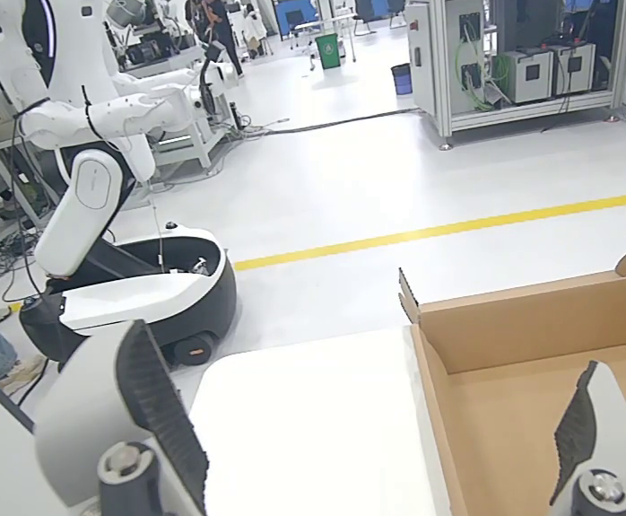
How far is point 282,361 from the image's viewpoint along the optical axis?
18.60 inches

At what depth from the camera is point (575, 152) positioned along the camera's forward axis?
2481 millimetres

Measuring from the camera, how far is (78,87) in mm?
1279

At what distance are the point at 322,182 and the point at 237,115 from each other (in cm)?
198.3

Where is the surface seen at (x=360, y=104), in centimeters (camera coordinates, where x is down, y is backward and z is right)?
(-144.2, -438.0, 45.8)

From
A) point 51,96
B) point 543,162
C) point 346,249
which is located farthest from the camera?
point 543,162

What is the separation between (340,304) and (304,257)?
0.458m

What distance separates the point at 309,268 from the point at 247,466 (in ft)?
5.595

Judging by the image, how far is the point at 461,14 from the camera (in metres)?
2.717

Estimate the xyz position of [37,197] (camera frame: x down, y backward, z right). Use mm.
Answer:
(-443, -3578, -2088)

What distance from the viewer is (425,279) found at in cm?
177.6

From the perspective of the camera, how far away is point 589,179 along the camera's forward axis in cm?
216.3

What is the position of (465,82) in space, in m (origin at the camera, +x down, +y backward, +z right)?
(-1.133, -2.906, 0.989)

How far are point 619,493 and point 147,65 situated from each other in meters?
4.083

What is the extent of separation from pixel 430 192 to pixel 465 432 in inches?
88.43

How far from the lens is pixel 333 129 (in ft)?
12.581

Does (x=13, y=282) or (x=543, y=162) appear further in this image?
(x=13, y=282)

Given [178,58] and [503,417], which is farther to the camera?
[178,58]

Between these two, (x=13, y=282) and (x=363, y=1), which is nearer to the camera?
(x=13, y=282)

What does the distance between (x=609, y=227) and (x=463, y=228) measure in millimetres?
633

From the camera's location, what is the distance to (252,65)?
260.01 inches

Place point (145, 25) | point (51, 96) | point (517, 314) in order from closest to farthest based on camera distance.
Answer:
point (517, 314)
point (51, 96)
point (145, 25)

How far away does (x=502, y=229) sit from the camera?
1956mm
